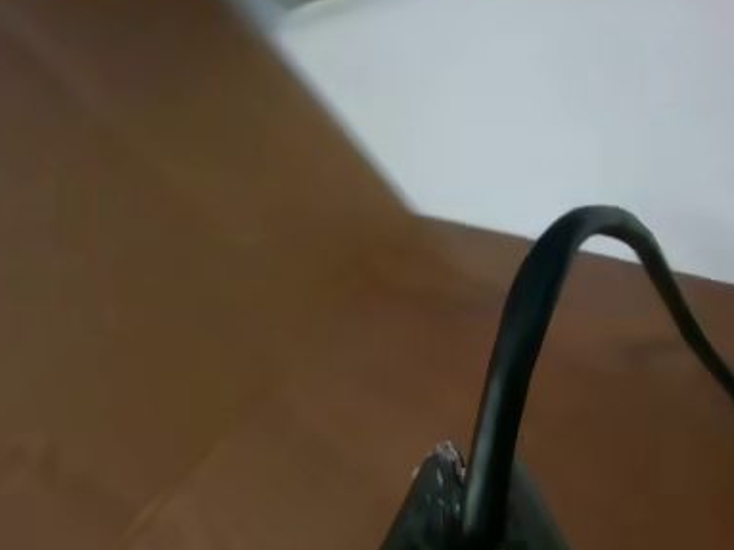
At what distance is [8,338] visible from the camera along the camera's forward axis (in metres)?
0.826

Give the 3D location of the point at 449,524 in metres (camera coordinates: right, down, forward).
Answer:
(0.010, 0.029, 0.072)

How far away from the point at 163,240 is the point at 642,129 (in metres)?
0.636

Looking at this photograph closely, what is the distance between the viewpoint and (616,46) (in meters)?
0.433

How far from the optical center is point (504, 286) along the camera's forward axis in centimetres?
77.1

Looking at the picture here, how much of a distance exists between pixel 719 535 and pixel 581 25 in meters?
0.391

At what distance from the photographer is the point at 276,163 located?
92.2 cm

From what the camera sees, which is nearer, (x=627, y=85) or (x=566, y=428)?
(x=627, y=85)

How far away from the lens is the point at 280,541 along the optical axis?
730 millimetres

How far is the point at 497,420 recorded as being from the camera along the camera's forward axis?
3.08 inches

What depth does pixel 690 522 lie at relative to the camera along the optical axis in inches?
17.28

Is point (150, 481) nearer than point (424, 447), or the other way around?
point (424, 447)

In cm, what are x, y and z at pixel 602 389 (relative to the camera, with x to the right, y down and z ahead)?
(22.7, 11.1, 57.1)

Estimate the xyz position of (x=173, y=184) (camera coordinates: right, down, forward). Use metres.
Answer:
(-0.250, -0.119, 0.870)

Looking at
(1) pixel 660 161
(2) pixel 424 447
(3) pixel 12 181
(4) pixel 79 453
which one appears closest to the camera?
(1) pixel 660 161

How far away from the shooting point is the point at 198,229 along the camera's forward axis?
0.896 metres

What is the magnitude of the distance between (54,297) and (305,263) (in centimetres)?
32.8

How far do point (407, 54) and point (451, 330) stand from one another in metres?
0.333

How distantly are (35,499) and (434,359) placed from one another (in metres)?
0.560

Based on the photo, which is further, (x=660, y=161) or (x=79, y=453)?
(x=79, y=453)

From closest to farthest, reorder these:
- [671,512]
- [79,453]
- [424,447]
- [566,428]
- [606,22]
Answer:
[606,22] → [671,512] → [566,428] → [424,447] → [79,453]

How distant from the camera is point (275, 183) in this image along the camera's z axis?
3.041 ft

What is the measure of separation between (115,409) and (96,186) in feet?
0.984
